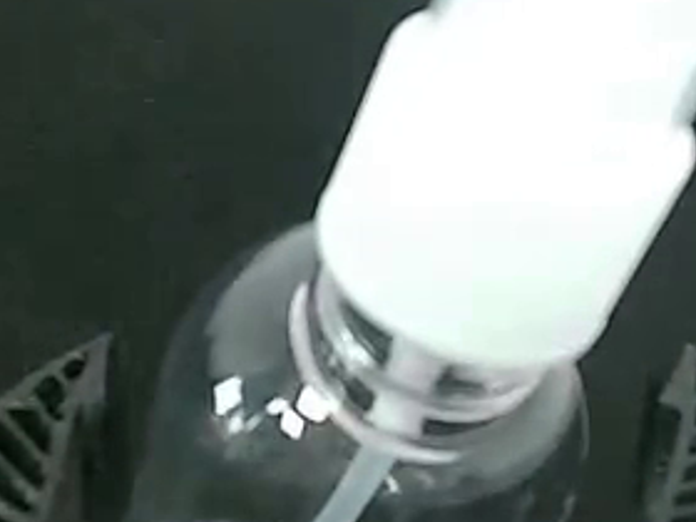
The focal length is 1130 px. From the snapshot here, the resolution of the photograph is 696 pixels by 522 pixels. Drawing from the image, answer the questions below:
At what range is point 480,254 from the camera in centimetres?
9.2

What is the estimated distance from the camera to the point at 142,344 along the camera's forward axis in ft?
0.653

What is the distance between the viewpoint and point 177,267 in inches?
8.28

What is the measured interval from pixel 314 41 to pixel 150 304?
3.29 inches

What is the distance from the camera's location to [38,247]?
8.04 inches

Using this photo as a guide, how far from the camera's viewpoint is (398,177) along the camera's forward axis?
93 mm

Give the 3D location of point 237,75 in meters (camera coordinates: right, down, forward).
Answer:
(-0.024, -0.040, 0.243)

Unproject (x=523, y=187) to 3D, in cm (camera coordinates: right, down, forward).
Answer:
(1.4, -0.6, 8.9)

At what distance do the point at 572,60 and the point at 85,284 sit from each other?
0.445ft

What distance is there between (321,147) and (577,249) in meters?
0.150

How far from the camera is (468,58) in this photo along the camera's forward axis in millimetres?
87

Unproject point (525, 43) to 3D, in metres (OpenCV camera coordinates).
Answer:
(0.013, -0.016, 0.085)

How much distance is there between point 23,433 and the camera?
0.114 metres

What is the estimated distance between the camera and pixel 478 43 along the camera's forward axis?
0.284 ft

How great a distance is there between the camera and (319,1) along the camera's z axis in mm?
265
